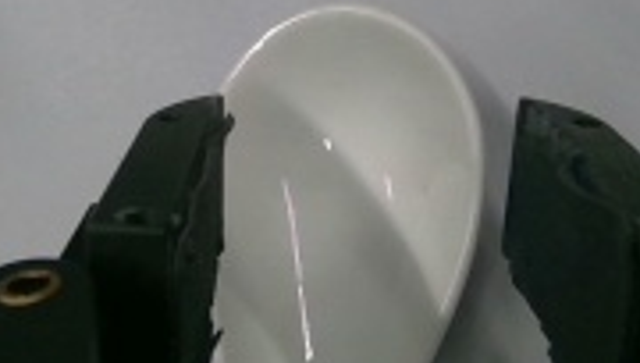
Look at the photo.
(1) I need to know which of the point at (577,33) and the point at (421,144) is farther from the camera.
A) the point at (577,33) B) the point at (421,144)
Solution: A
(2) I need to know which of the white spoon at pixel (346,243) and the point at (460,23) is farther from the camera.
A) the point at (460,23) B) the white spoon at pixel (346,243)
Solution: A
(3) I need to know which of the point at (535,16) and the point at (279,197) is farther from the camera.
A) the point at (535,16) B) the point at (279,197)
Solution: A
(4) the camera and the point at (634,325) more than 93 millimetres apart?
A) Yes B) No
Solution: B
